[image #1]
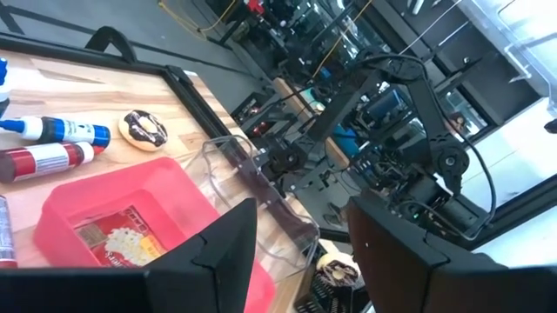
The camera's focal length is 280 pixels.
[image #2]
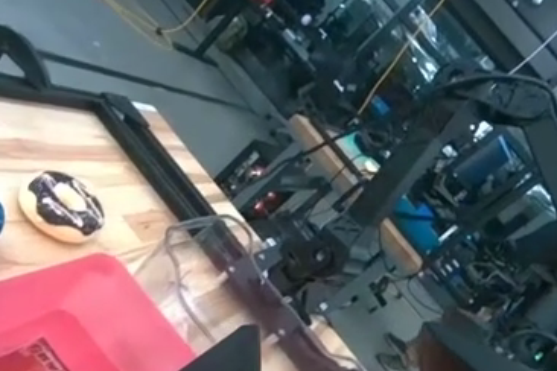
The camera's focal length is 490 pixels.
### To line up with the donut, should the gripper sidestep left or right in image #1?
left

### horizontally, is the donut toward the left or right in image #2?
left

